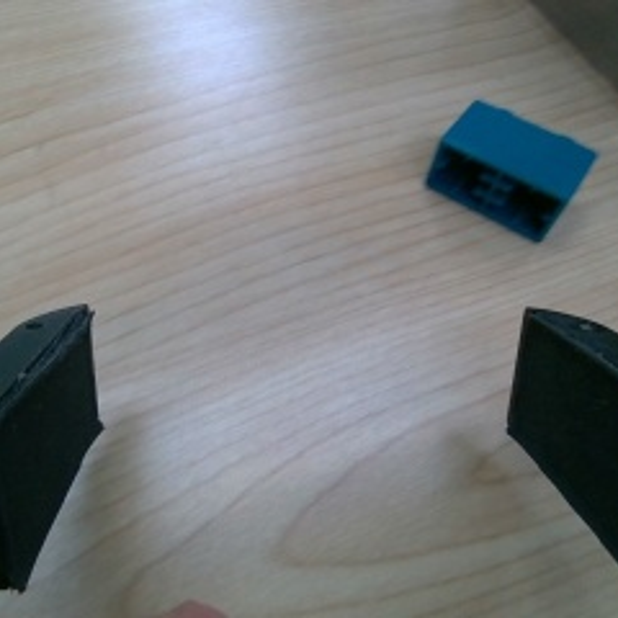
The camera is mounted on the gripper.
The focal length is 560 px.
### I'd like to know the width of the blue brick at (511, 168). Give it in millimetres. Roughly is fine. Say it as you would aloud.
thirty millimetres

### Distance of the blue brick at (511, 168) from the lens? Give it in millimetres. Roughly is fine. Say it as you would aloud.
one hundred twenty-five millimetres

